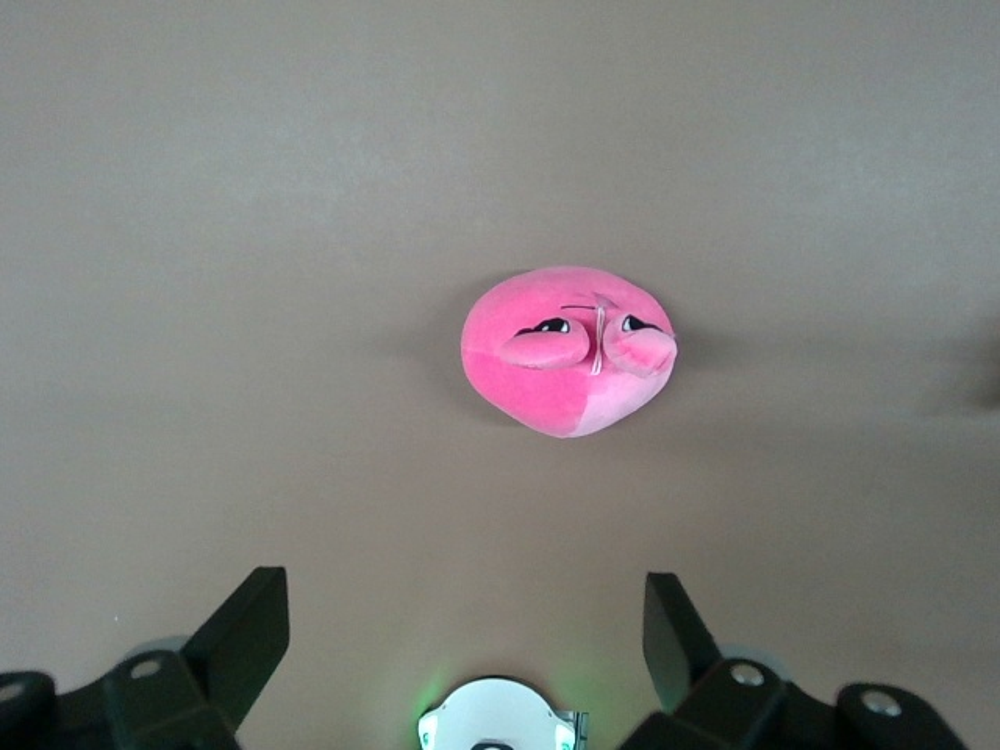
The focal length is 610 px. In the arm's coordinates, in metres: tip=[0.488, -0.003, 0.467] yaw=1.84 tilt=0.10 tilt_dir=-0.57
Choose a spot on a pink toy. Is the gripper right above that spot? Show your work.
Pink toy: at (567, 344)
Spot straight below the gripper: (523, 395)
Error right in the picture ≈ 0.034 m
Error up in the picture ≈ 0.047 m
Picture right, in the arm's axes = (cos(yaw), sin(yaw)) = (cos(1.84), sin(1.84)) = (-0.266, 0.964)
Picture up, in the arm's axes = (-sin(yaw), cos(yaw)) = (-0.964, -0.266)
Move = error right * picture right + error up * picture up = 0.034 * (-0.266, 0.964) + 0.047 * (-0.964, -0.266) = (-0.054, 0.020) m
Goal = tip + move = (0.488, -0.003) + (-0.054, 0.020) = (0.434, 0.017) m
Length of the move = sqrt((-0.054)^2 + 0.020^2) = 0.058 m
Lined up (within 0.02 m)? 0.058 >= 0.02, so no
